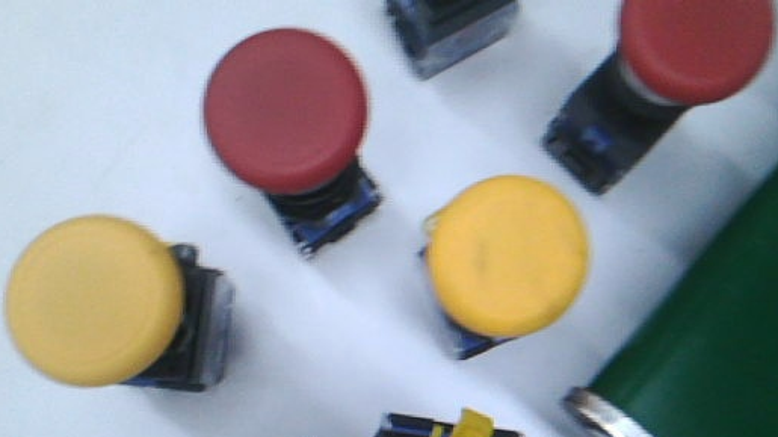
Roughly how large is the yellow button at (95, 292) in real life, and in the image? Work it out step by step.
Real size ≈ 3.7 cm
Edge pixels: (95, 216), (95, 384)
Size in pixels = 384 - 216 = 168 px
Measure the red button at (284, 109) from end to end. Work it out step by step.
Real size ≈ 3.7 cm
Edge pixels: (228, 52), (343, 168)
Size in pixels = √((343 - 228)² + (168 - 52)²) = 163 px
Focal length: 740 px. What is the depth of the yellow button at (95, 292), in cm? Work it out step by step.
Depth = focal length · real size / size in pixels = 740 · 3.7 / 168 = 16.3 cm
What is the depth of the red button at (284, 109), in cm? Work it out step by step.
Depth = focal length · real size / size in pixels = 740 · 3.7 / 163 = 16.8 cm
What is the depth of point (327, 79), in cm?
17.2
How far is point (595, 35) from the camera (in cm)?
25.4
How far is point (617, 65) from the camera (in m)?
0.191
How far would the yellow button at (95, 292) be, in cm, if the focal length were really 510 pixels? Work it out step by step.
Depth = focal length · real size / size in pixels = 510 · 3.7 / 168 = 11.2 cm
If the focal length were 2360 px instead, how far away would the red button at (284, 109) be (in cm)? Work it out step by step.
Depth = focal length · real size / size in pixels = 2360 · 3.7 / 163 = 53.6 cm
